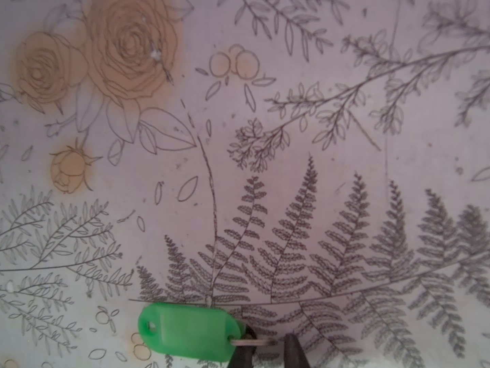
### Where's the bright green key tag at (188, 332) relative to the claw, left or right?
That's left.

